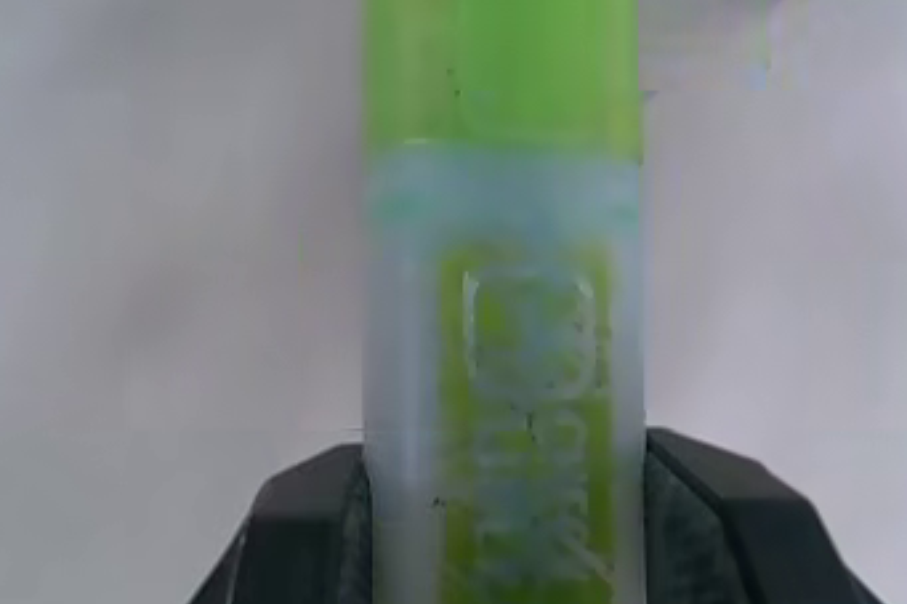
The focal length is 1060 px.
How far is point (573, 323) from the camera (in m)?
0.090
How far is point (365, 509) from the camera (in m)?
0.088
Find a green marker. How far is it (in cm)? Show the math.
Position in the image: (506, 368)
Endpoints: (365, 404), (642, 401)
Span in pixels = √((642 − 365)² + (404 − 401)²) = 277 px
Physical span ≈ 2.4 cm
Distance = focal length × physical span / span in pixels = 1060 × 2.4 / 277 = 9.2 cm
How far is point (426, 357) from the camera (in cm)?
8.8
